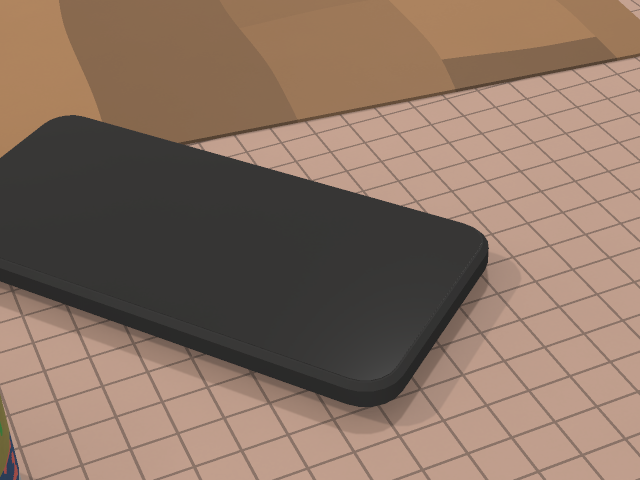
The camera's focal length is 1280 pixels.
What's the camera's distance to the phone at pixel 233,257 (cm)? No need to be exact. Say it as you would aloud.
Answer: thirty-four centimetres
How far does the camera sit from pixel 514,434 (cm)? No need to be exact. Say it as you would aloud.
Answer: thirty centimetres
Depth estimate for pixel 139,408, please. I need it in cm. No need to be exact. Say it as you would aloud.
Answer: thirty-one centimetres
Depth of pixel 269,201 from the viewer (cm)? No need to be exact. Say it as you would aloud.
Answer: thirty-six centimetres
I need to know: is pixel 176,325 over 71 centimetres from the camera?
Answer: no
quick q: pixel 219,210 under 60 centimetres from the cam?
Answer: yes
